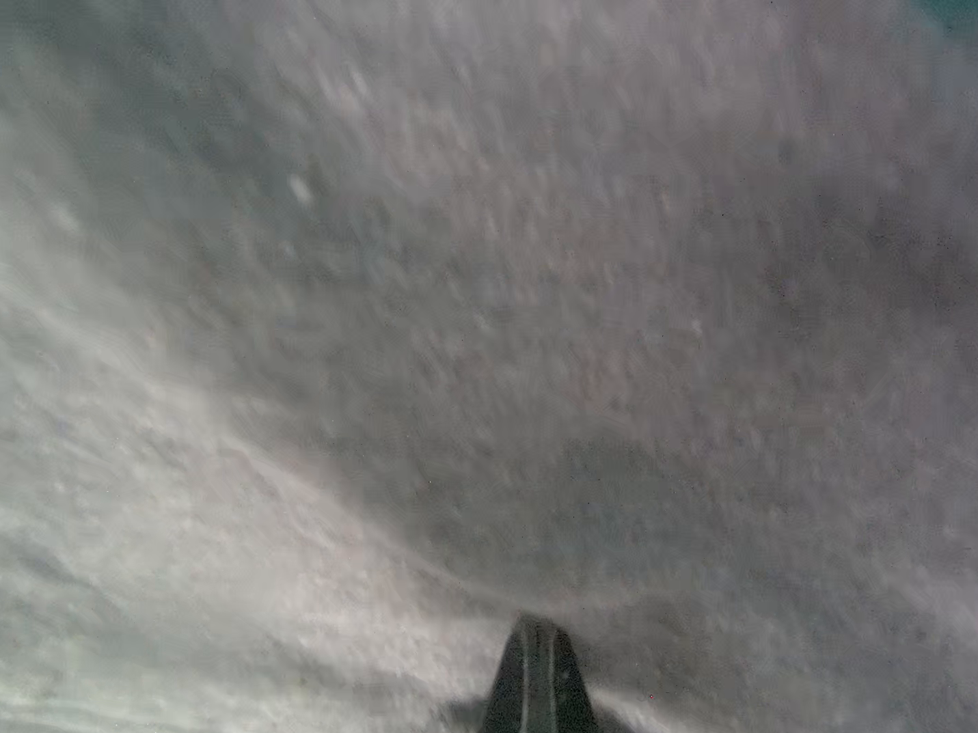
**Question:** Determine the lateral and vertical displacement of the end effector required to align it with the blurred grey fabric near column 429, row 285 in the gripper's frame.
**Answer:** 1.4 cm left / 7.2 cm up

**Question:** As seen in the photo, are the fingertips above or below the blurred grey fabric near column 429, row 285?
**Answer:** below

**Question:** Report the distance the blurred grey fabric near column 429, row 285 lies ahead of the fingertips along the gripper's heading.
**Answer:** 0.8 cm

